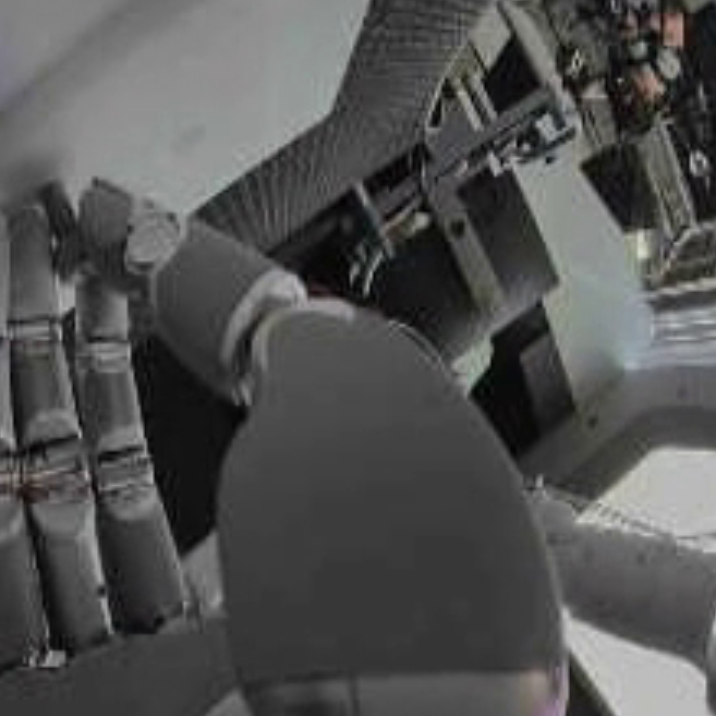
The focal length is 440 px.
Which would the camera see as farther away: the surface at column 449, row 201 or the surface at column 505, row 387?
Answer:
surface at column 505, row 387
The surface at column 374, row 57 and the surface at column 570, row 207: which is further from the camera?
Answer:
surface at column 570, row 207
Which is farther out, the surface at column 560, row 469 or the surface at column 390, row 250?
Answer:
surface at column 560, row 469
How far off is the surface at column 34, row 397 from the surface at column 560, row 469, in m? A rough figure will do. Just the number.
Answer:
3.7
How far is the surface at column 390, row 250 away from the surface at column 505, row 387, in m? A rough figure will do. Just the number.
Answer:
2.9
